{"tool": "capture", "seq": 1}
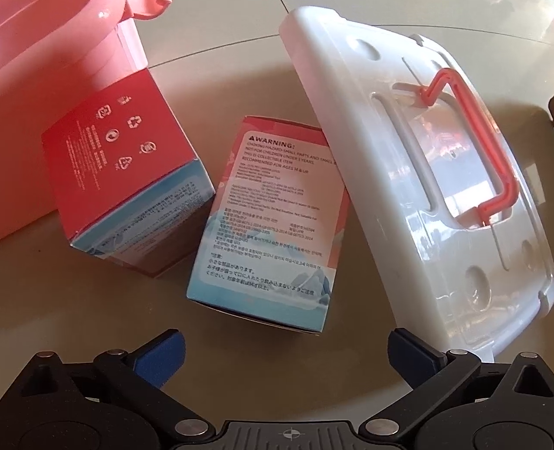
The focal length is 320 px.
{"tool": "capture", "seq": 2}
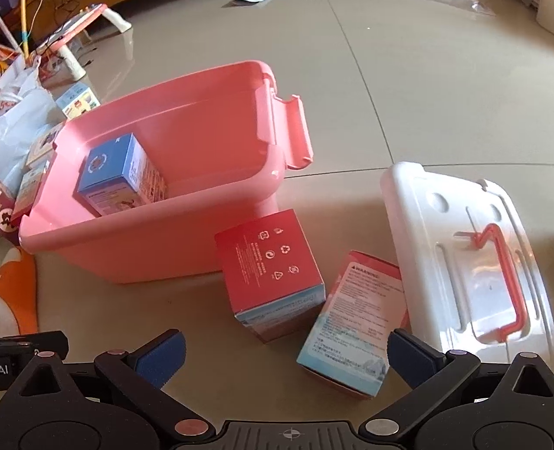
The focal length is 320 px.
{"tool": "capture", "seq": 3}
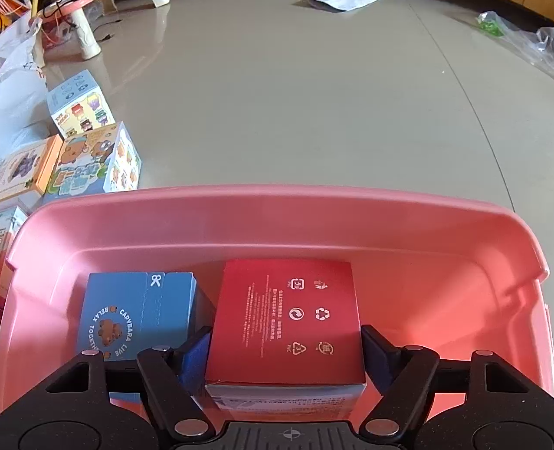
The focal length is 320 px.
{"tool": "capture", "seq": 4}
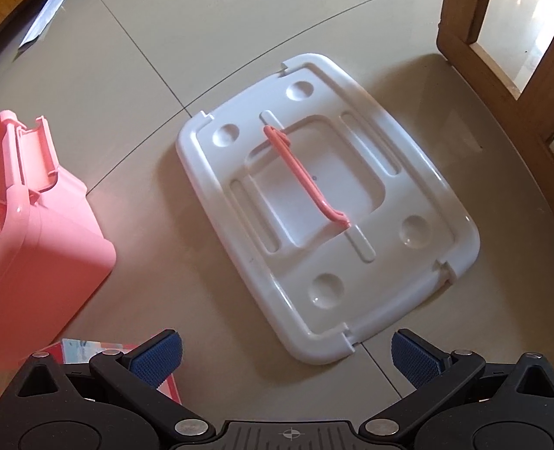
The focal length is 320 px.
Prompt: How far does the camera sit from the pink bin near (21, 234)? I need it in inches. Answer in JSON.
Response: {"estimate_in": 7.1}

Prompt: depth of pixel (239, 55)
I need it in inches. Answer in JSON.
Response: {"estimate_in": 15.0}

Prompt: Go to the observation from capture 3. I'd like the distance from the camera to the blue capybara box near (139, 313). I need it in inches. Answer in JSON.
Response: {"estimate_in": 6.0}

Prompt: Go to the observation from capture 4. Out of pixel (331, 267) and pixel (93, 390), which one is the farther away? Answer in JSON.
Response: {"estimate": "pixel (331, 267)"}

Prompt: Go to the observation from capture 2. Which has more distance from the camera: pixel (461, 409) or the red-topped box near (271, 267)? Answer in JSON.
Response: {"estimate": "red-topped box near (271, 267)"}

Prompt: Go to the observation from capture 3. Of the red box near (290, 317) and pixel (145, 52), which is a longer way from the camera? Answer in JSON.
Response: {"estimate": "pixel (145, 52)"}

